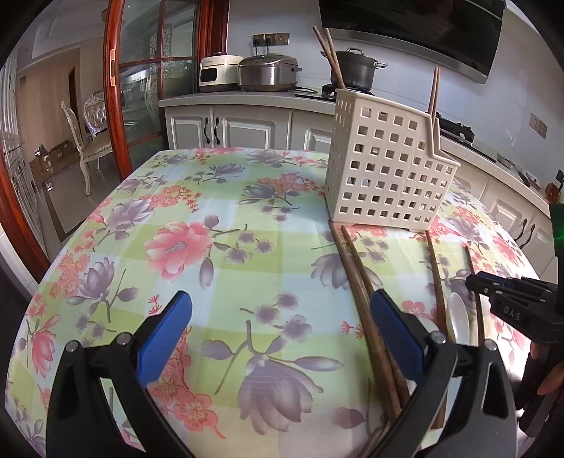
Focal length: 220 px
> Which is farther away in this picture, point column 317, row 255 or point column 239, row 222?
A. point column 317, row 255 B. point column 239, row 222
B.
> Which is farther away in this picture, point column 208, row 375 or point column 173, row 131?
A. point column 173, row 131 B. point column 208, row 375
A.
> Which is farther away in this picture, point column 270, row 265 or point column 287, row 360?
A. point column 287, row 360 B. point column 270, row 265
B.
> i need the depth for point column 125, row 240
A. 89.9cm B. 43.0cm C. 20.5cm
C.
